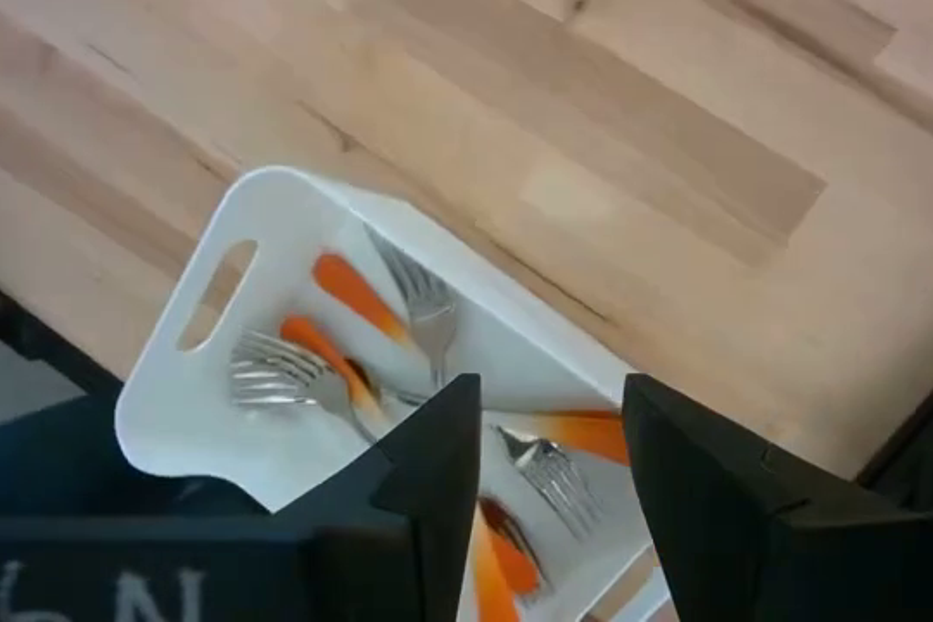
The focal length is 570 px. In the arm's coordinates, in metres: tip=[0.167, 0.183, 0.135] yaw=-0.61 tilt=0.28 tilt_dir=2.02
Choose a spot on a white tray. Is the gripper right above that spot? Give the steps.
White tray: at (275, 182)
Spot straight below the gripper: (619, 281)
Error right in the picture ~ -0.112 m
Error up in the picture ~ 0.042 m
Picture right, in the arm's axes = (cos(yaw), sin(yaw)) = (cos(-0.61), sin(-0.61)) = (0.820, -0.573)
Picture up, in the arm's axes = (-sin(yaw), cos(yaw)) = (0.573, 0.820)
Move = error right * picture right + error up * picture up = -0.112 * (0.820, -0.573) + 0.042 * (0.573, 0.820) = (-0.068, 0.099) m
Goal = tip + move = (0.167, 0.183) + (-0.068, 0.099) = (0.099, 0.282) m
Length of the move = sqrt((-0.068)**2 + 0.099**2) = 0.120 m
Lined up (within 0.02 m)? 0.120 >= 0.02, so no
